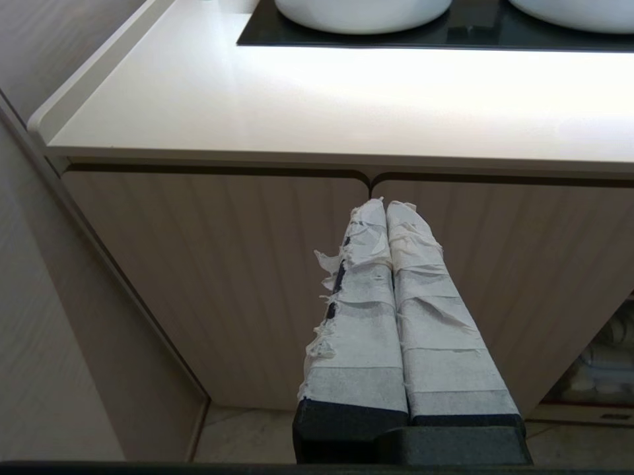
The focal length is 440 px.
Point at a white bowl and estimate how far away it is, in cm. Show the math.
Location: (338, 18)
Opposite edges: (287, 17), (436, 17)
Size in the image = 436 - 287 = 149 px
Physical size ≈ 25.5 cm
Distance from the camera = focal length * physical size / size in the image = 440 * 25.5 / 149 = 75.3 cm
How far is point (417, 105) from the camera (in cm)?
58.5
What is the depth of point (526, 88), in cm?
61.4
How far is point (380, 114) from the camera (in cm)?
57.2
